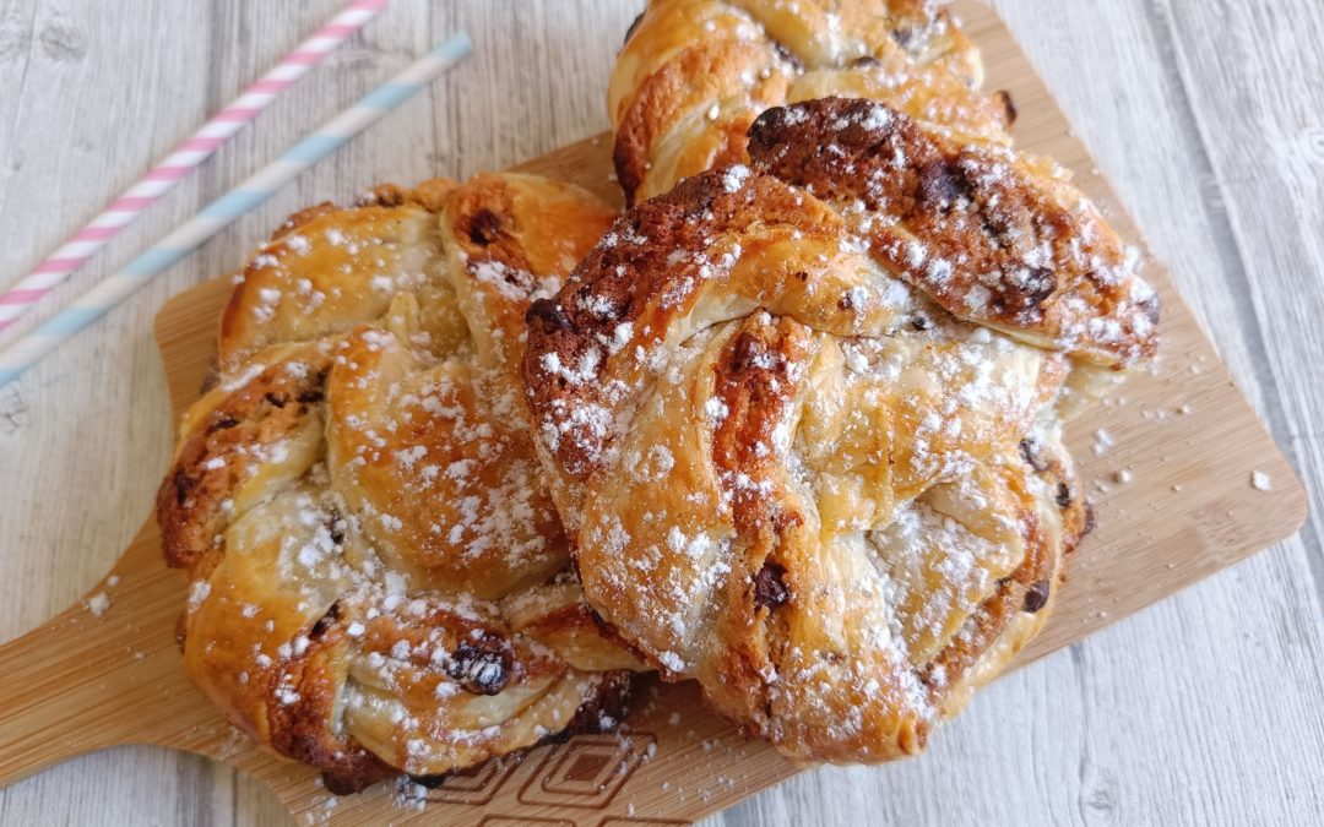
Input: Before I do anything, I need to know how wide the braided pastry at column 831, row 417 is. In centimetres, please. Just the number.
Output: 11.0
Input: What depth would a depth sensor at the camera report for the braided pastry at column 831, row 417 (centimetres)? Just the number.
Output: 28.3
